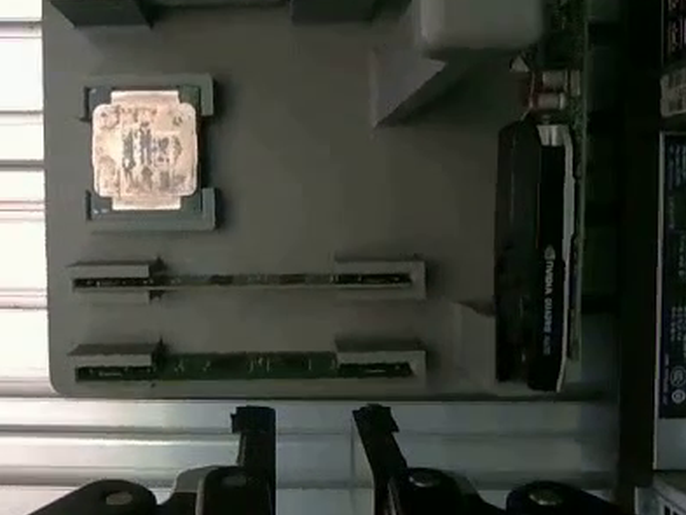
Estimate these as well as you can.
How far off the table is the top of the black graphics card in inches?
2.7 in

